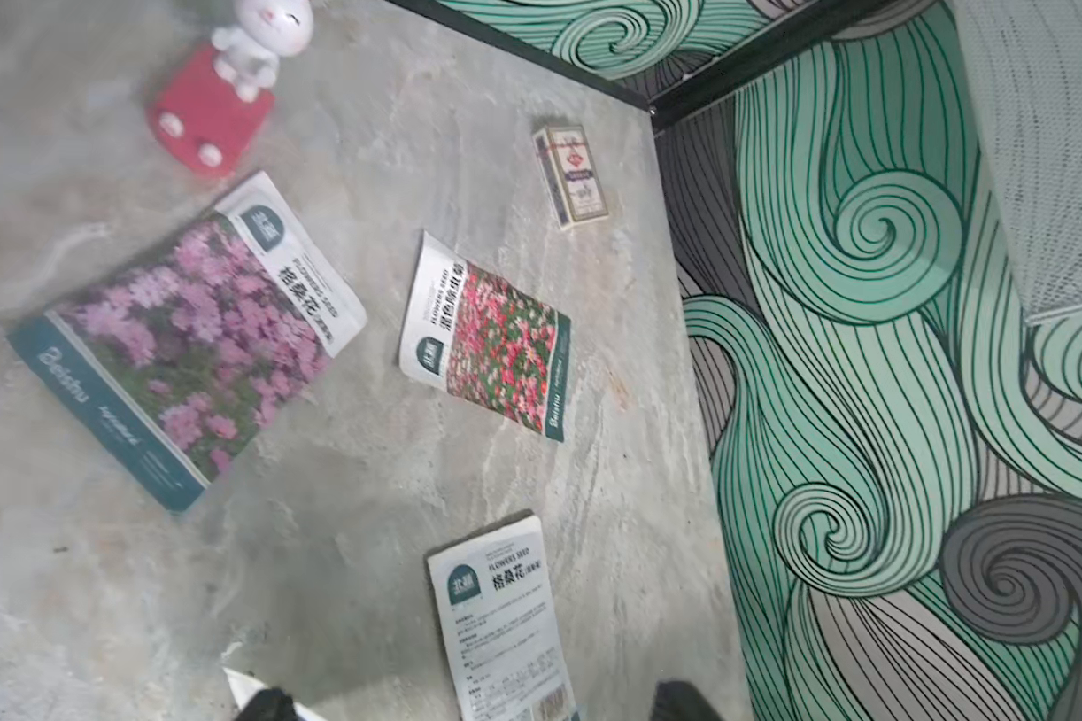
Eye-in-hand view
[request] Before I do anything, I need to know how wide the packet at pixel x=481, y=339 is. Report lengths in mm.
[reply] Around 102 mm.
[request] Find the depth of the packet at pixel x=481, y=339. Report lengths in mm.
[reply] Around 474 mm.
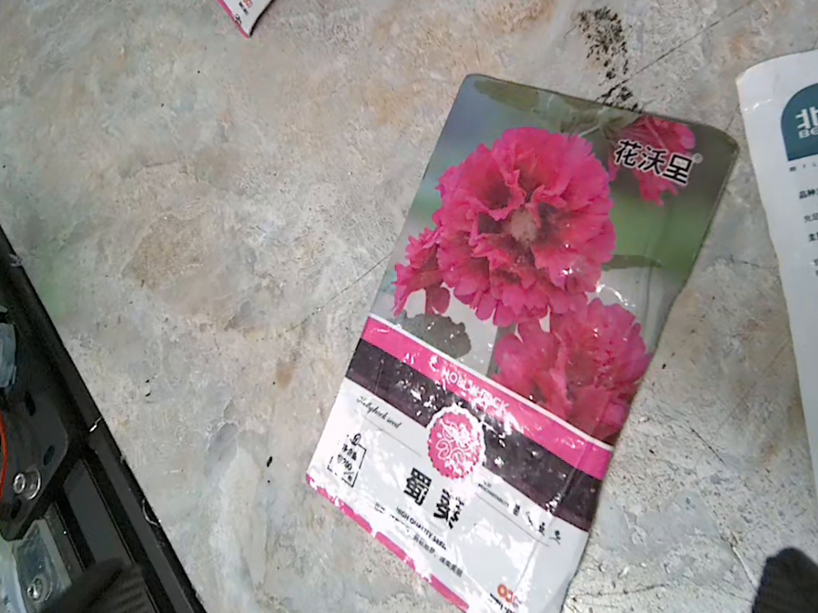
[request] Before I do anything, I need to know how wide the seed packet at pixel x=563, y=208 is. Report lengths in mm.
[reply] Around 108 mm.
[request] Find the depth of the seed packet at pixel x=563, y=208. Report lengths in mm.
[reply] Around 231 mm.
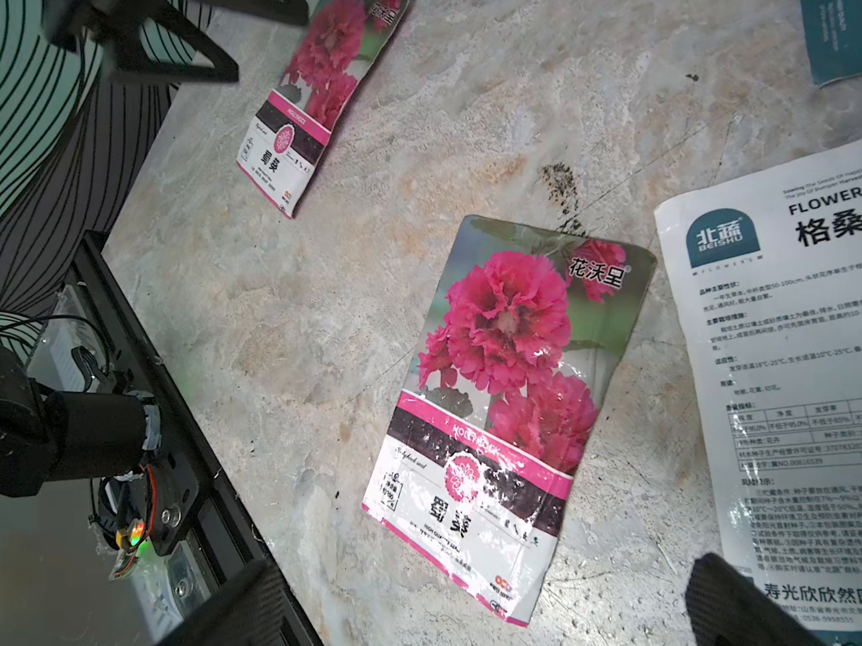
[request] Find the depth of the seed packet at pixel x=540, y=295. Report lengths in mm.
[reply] Around 216 mm.
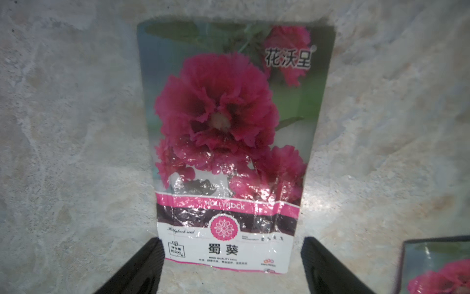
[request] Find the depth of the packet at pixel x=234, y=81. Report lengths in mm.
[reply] Around 104 mm.
